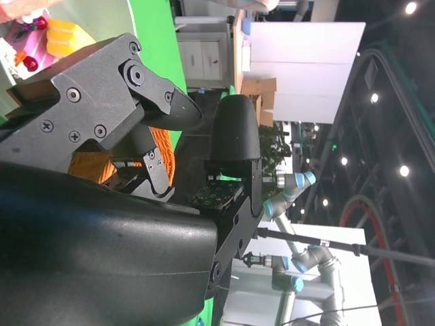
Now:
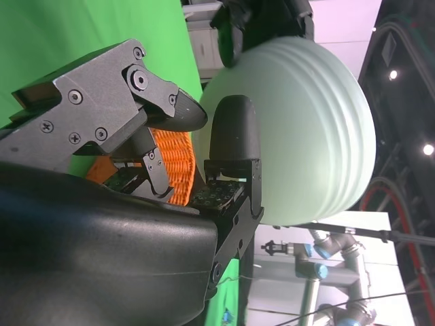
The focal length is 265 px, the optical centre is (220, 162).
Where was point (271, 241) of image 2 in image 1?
[250, 252]
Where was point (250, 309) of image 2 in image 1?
[225, 322]
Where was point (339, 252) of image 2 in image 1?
[316, 266]
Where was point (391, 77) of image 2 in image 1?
[373, 100]
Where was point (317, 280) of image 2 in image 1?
[292, 293]
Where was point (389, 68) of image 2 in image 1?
[370, 91]
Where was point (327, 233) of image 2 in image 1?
[305, 247]
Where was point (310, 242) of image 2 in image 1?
[288, 255]
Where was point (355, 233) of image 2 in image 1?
[329, 245]
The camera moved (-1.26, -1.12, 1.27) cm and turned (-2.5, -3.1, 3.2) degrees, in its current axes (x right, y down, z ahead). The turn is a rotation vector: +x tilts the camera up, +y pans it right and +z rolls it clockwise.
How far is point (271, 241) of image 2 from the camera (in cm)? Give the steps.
Same point in image 1: (250, 252)
Lens distortion: small
Corrected for the turn = (250, 252) rotated by (2.5, 3.1, -3.2) degrees = (269, 238)
Parallax in y = 238 - 241 = -3 px, too small to triangulate
Estimated depth ≈ 143.0 cm
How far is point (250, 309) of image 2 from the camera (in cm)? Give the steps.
Same point in image 1: (225, 322)
Lens distortion: small
Corrected for the turn = (225, 322) rotated by (2.5, 3.1, -3.2) degrees = (247, 306)
Parallax in x = 247 - 250 = -3 px, too small to triangulate
Estimated depth ≈ 159.7 cm
